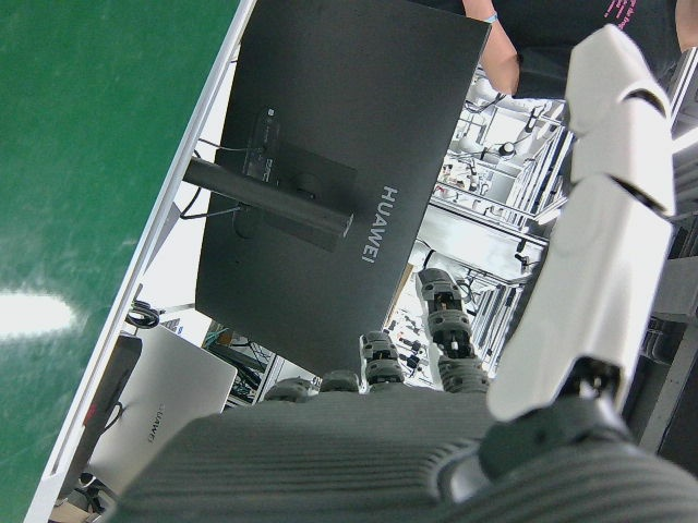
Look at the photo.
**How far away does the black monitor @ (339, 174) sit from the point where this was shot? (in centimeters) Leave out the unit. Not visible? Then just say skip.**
67.2

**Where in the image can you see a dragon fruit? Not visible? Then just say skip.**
skip

